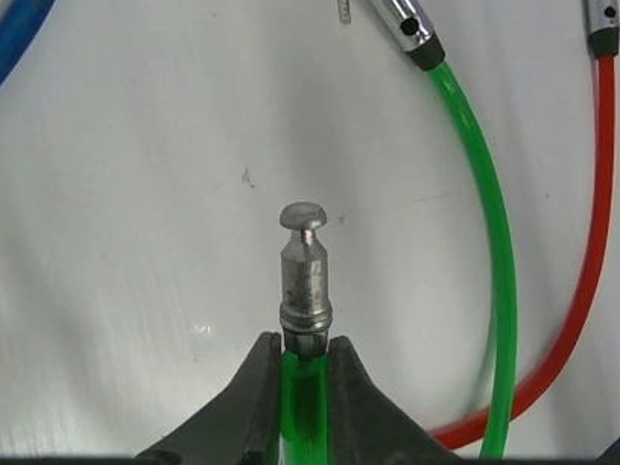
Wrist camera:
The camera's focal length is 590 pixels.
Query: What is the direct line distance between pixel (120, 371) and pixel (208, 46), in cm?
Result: Roughly 14.7 cm in a straight line.
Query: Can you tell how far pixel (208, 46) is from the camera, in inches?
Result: The camera is 10.7 in from pixel (208, 46).
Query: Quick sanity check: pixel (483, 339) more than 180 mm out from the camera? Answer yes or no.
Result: yes
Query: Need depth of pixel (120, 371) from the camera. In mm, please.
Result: Close to 227 mm.
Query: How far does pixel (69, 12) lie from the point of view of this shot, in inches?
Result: Pixel (69, 12) sits about 9.2 in away.
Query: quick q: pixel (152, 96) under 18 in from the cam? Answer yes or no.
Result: yes
